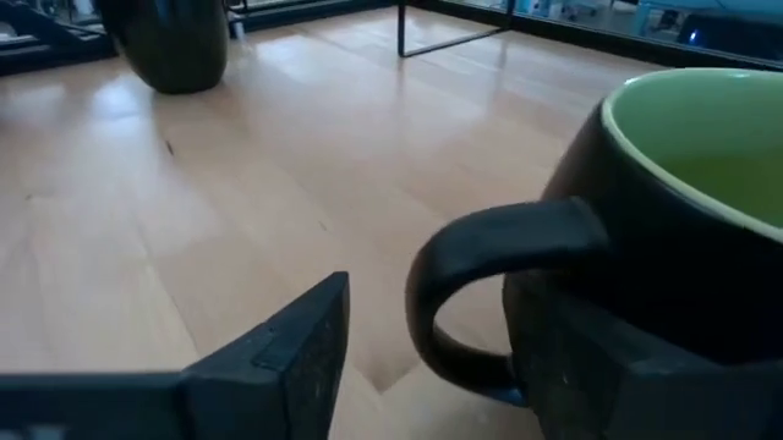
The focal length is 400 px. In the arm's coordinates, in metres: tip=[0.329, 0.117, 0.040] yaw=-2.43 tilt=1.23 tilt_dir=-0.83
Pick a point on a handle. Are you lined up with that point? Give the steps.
Handle: pixel (489, 263)
Where the gripper would land if it went straight down: (429, 394)
Error right in the picture ≈ 0.010 m
Error up in the picture ≈ -0.019 m (as if seen from straight overhead; perspective puts the point's pixel above the landing spot)
Picture right, in the arm's axes = (cos(yaw), sin(yaw)) = (cos(-2.43), sin(-2.43)) = (-0.757, -0.653)
Picture up, in the arm's axes = (-sin(yaw), cos(yaw)) = (0.653, -0.757)
Move = error right × picture right + error up × picture up = 0.010 × (-0.757, -0.653) + (-0.019) × (0.653, -0.757) = (-0.020, 0.008) m
Goal = tip + move = (0.329, 0.117) + (-0.020, 0.008) = (0.309, 0.125) m
Distance to move = √((-0.020)² + 0.008²) = 0.022 m
Lined up (within 0.02 m)? 0.022 ≥ 0.02, so no
